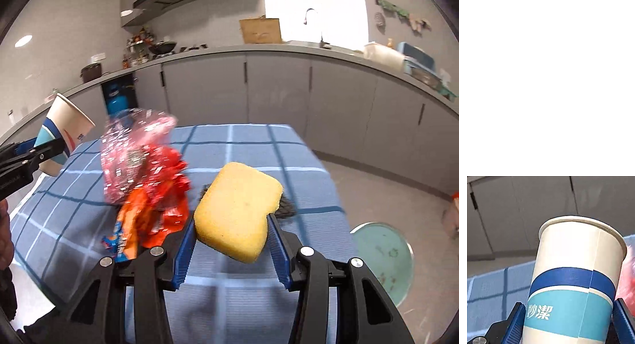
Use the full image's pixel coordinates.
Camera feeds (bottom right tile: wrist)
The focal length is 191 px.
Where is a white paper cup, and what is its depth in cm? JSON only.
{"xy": [575, 297], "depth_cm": 9.5}
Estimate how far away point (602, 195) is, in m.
1.180
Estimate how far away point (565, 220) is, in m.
0.112
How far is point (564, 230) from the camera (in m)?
0.109
